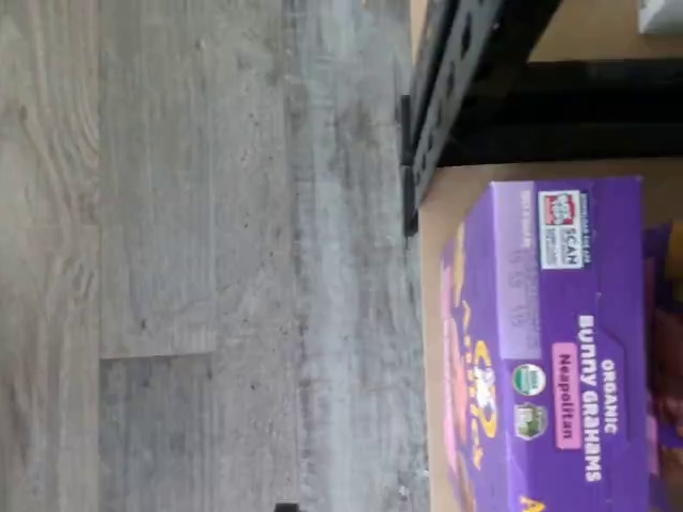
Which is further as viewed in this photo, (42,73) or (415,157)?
(42,73)

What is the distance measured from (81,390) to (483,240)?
14.05 inches

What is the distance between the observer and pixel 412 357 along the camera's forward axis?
1.546ft

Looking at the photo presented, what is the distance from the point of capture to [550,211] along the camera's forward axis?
20.4 centimetres

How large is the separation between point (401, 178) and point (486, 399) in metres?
0.28

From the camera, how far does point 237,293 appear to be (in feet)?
1.56

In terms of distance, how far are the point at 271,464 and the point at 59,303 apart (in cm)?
19.5

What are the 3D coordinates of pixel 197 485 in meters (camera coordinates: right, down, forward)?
(-0.108, 0.155, 0.459)

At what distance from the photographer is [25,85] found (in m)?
0.50

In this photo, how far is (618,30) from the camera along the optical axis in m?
0.42

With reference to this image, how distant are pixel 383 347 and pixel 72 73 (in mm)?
317

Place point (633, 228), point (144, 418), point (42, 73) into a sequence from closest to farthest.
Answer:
point (633, 228) → point (144, 418) → point (42, 73)

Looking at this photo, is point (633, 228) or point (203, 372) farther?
point (203, 372)

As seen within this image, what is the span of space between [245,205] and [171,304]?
3.62 inches

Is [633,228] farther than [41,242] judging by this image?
No

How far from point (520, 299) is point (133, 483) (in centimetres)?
36.0

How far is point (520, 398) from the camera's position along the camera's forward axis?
19.8 cm

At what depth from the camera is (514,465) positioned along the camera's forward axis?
0.20 m

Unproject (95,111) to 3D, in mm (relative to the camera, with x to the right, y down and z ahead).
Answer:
(-195, -119, 494)

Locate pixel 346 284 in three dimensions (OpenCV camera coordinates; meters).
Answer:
(-0.003, 0.012, 0.478)

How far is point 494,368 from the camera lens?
0.21m

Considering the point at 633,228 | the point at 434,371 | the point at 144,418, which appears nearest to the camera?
the point at 633,228

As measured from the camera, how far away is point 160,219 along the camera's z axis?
484 millimetres
